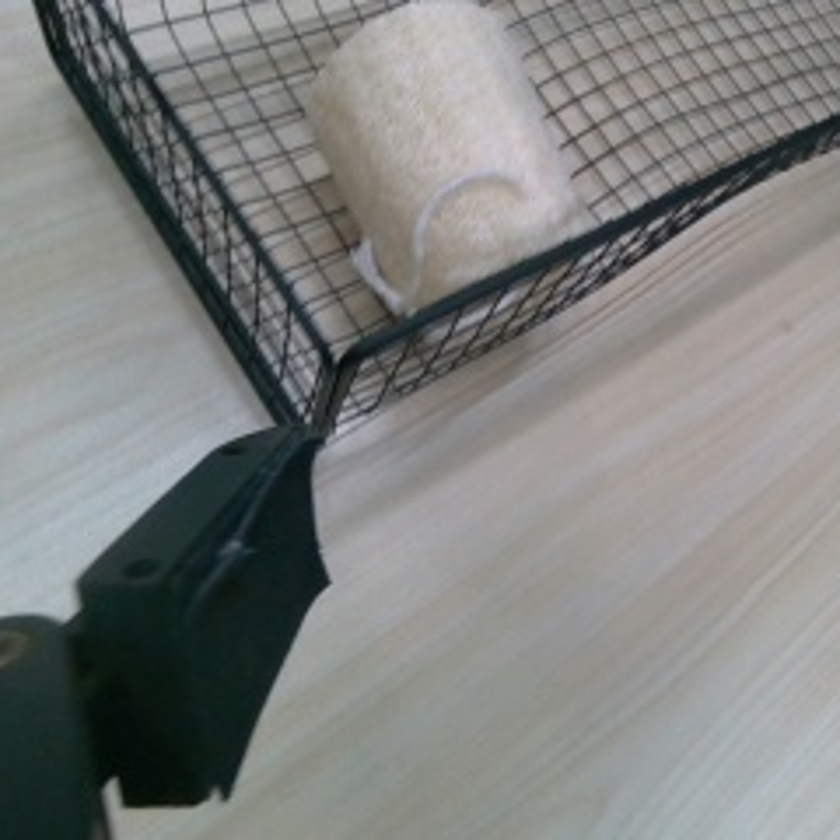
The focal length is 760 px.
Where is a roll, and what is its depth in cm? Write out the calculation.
Pixel: (449, 145)
Edge pixels: (340, 188), (538, 100)
Size in pixels = sqrt((538 - 340)^2 + (188 - 100)^2) = 217 px
Physical size: about 5.9 cm
Depth = focal length * physical size / size in pixels = 760 * 5.9 / 217 = 20.7 cm
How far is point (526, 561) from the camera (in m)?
0.234
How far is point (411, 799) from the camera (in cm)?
20.4
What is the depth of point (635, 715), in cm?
23.2
